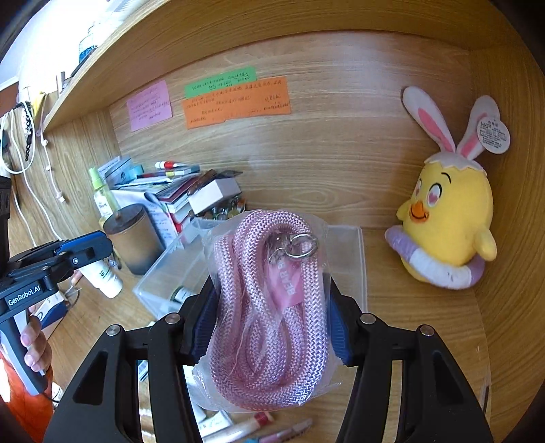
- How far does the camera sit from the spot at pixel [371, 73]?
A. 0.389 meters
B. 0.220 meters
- B
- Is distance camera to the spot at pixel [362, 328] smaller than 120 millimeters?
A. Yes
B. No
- A
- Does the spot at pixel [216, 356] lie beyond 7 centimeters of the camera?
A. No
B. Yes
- B
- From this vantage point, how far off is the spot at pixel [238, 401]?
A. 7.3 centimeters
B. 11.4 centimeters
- A
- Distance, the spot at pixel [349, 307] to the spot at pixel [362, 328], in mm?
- 15 millimeters
